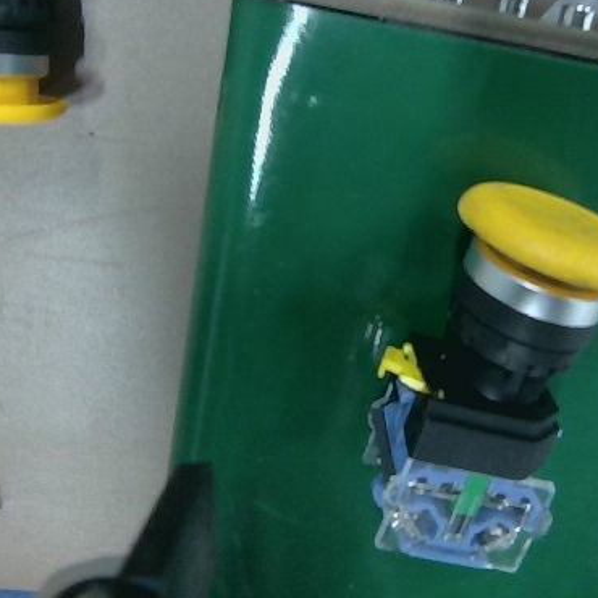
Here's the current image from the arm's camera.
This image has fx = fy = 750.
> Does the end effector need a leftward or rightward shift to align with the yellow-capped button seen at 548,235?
right
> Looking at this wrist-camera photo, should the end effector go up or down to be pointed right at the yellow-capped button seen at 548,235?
up
